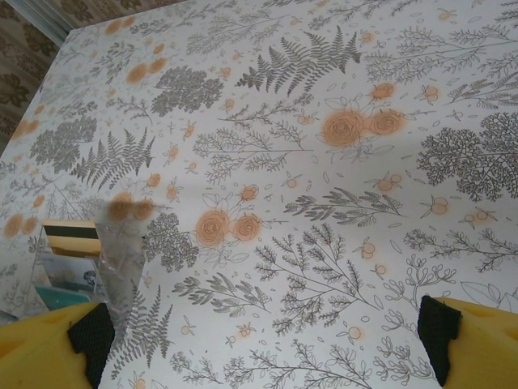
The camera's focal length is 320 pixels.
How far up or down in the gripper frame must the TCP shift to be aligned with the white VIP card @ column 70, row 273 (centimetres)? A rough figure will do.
Shift 14 centimetres down.
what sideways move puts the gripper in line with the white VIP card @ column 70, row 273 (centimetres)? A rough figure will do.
Just about 20 centimetres left.
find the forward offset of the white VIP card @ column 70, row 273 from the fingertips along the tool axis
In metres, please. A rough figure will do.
Approx. 0.20 metres.
